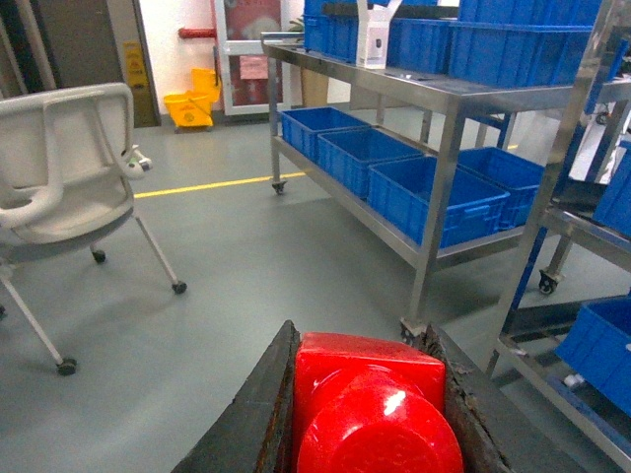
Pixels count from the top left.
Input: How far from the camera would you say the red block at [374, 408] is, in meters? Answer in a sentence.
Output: From the lens, the red block at [374, 408] is about 0.066 meters away.
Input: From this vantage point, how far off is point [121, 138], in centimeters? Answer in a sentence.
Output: From the lens, point [121, 138] is about 126.8 centimeters away.
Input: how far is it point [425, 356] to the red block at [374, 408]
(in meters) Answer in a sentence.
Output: The estimated distance from the red block at [374, 408] to point [425, 356] is 0.026 meters.
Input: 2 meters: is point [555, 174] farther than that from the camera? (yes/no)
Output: No.
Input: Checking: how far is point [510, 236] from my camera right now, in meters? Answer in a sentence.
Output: Measured from the camera, point [510, 236] is 1.411 meters away.
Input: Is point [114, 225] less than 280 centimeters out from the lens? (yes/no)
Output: Yes.
